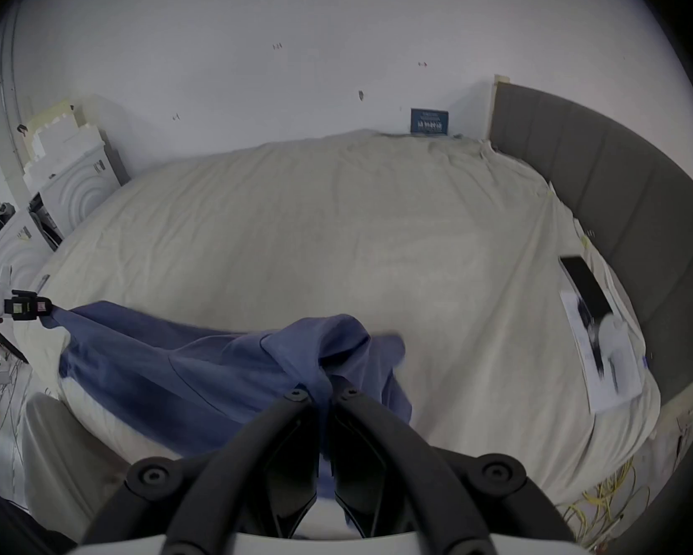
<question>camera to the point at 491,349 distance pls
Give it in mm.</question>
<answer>262</answer>
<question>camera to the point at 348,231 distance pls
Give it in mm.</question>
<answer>426</answer>
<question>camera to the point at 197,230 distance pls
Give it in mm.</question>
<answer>469</answer>
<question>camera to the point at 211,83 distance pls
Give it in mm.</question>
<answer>755</answer>
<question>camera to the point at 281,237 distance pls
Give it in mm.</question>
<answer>429</answer>
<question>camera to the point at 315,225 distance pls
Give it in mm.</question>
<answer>444</answer>
